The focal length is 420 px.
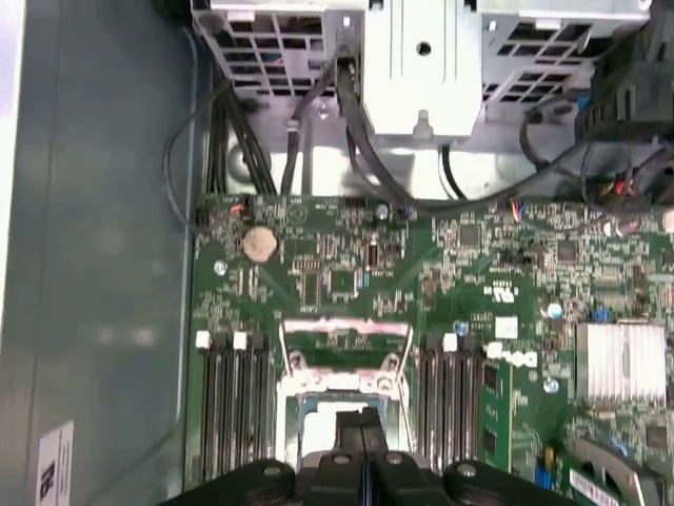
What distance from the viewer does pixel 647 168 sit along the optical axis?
23.1cm

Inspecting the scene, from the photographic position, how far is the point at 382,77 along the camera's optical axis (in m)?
0.168

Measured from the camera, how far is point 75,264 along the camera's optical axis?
0.134m

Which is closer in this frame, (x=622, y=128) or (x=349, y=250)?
(x=622, y=128)

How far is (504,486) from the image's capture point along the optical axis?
95mm

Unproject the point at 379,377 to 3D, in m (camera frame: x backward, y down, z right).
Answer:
(-0.235, 0.068, 0.025)

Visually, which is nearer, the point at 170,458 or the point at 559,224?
the point at 170,458

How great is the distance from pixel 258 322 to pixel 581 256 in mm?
194

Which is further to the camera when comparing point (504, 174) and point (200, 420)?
point (504, 174)

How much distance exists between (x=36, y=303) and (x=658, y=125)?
9.56 inches

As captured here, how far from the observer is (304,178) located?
264 mm

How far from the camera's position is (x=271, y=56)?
0.212 meters

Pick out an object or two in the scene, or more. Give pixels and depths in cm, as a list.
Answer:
- cpu cover (345, 328): 24.3 cm

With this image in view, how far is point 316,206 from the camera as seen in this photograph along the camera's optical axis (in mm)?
248

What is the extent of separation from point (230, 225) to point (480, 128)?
16.8cm

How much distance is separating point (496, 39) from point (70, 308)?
0.673 feet

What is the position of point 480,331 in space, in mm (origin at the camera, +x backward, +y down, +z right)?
(-242, 43, 85)

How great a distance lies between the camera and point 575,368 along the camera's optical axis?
241 mm
